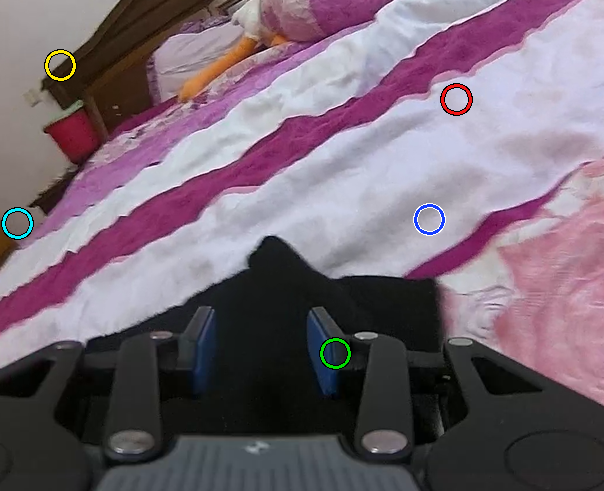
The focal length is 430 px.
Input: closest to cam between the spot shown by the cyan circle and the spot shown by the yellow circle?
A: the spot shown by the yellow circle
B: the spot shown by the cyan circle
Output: A: the spot shown by the yellow circle
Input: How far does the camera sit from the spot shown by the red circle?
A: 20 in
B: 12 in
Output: B: 12 in
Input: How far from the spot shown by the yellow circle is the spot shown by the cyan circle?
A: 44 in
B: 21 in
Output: A: 44 in
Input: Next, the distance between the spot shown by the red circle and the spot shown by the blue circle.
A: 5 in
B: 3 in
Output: A: 5 in
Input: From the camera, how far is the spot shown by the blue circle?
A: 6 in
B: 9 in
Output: B: 9 in
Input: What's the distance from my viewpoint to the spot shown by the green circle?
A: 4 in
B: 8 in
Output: A: 4 in
